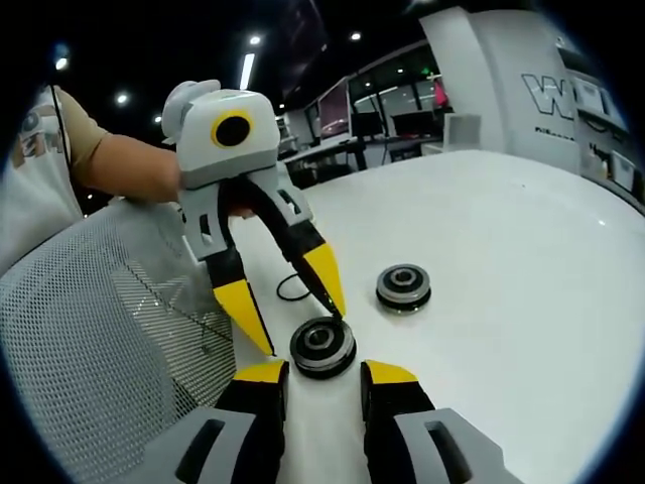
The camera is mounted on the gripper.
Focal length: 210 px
Straight-line distance, the surface at x=266, y=143 to the surface at x=188, y=133: 0.06 m.
Measured point to point, the surface at x=426, y=154 and the surface at x=405, y=96 are 1.96 m apart.
Out of the surface at x=188, y=133 and the surface at x=330, y=125, closest to the camera is the surface at x=188, y=133.
Along the camera's viewing axis, the surface at x=426, y=154 is 1.76 m out.
From the viewpoint of this photo, the surface at x=266, y=143 is 0.13 m away.
Relative to the camera, the surface at x=415, y=246 sits at a depth of 0.22 m.
The distance between the camera and the surface at x=405, y=96 comes out to 2.66 m.
The estimated distance from the surface at x=330, y=125 to the surface at x=415, y=246 is 0.76 m.
